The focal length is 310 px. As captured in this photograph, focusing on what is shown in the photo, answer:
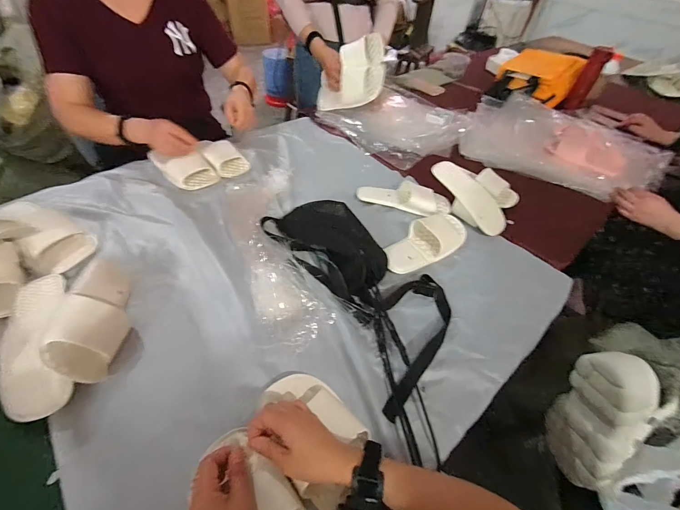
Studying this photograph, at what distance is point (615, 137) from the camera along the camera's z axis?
44.89 inches

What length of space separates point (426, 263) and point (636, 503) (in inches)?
20.42

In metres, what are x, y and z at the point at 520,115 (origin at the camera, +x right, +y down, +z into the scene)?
(0.639, -0.493, 1.087)

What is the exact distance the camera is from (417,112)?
1.034m

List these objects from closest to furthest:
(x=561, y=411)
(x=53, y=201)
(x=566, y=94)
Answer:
(x=561, y=411), (x=53, y=201), (x=566, y=94)

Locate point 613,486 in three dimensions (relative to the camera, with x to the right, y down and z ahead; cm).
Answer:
(46.6, 39.3, 52.4)

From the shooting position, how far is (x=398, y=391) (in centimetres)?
48.2

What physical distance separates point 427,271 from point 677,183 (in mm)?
1036

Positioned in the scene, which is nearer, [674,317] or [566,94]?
[674,317]

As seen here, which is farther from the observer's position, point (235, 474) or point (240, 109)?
point (240, 109)

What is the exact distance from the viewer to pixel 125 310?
554mm

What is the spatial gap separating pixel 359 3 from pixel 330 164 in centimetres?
62.2

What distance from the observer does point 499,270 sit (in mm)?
670

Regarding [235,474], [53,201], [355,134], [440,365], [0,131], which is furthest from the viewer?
[0,131]

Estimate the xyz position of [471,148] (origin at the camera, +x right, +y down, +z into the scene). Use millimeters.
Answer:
(427, -346, 1005)

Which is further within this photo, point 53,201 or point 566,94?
point 566,94

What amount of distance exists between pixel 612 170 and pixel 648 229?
200 millimetres

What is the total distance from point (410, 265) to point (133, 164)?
765 millimetres

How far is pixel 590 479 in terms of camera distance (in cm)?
55.0

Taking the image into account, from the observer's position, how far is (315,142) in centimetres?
100.0

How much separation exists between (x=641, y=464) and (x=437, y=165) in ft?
2.391

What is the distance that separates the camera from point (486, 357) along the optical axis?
0.538 meters

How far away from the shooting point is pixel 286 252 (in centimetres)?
64.7
